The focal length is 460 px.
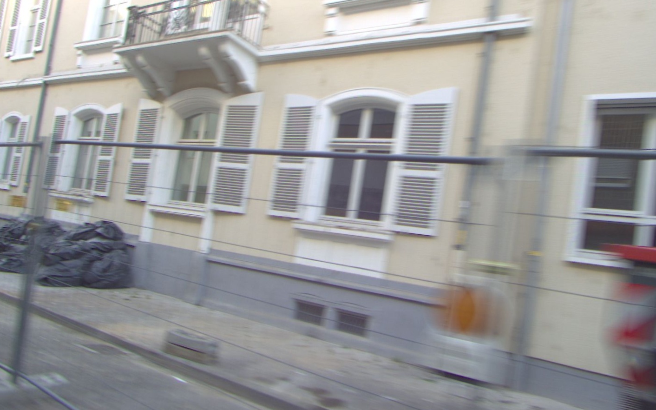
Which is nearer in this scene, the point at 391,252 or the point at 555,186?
the point at 555,186

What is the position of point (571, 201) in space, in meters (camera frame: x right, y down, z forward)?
(3.24, -0.04, 5.99)

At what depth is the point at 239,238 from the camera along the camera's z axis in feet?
28.8

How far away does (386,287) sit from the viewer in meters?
6.96

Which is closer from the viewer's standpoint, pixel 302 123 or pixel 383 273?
pixel 383 273

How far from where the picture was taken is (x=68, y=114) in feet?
41.5

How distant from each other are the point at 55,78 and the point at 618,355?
14395mm

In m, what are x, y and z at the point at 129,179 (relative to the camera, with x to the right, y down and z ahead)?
(-4.53, -0.55, 10.75)

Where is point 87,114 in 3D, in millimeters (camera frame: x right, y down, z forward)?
(-6312, -2259, 12502)

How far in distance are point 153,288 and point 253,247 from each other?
2879 mm

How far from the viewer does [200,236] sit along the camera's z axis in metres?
9.37

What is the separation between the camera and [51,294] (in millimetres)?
8479

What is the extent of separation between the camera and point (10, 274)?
394 inches

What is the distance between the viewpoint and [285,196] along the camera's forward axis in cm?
829

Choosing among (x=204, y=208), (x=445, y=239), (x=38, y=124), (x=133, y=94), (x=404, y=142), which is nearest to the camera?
(x=445, y=239)

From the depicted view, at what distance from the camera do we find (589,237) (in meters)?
11.2

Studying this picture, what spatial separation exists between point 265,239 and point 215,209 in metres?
1.32

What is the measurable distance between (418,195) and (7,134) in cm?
1407

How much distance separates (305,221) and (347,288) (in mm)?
1436

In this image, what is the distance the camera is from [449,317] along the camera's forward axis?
6227 mm

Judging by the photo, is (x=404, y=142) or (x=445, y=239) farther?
(x=404, y=142)

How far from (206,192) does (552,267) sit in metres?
8.03

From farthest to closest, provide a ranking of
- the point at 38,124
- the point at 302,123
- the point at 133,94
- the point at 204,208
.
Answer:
the point at 38,124
the point at 133,94
the point at 204,208
the point at 302,123
